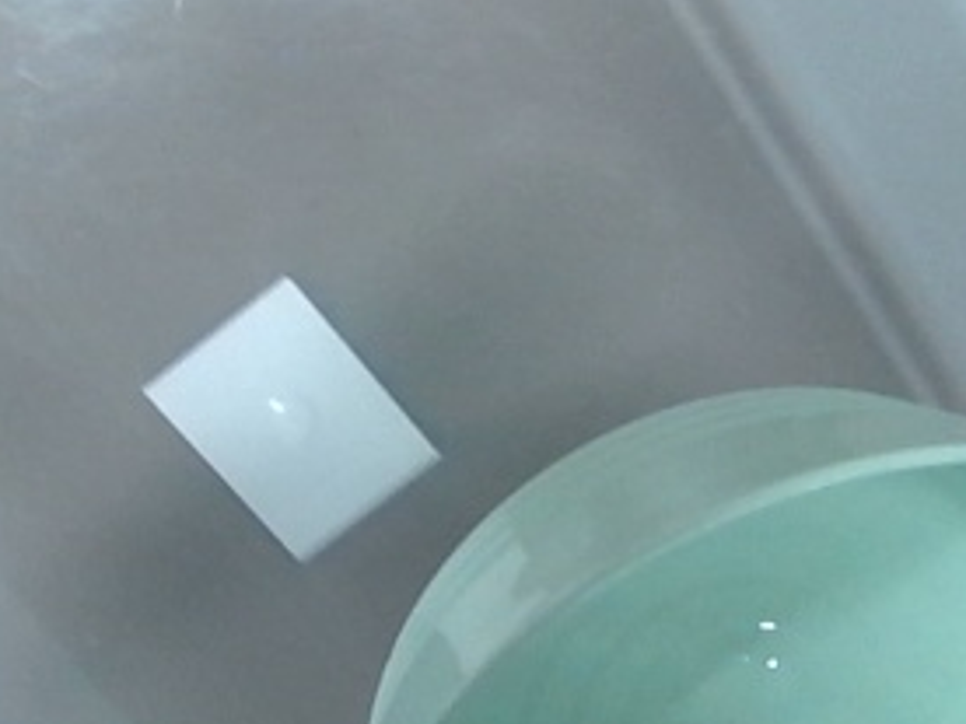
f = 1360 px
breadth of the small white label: 1.8 in
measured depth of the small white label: 10.2 in
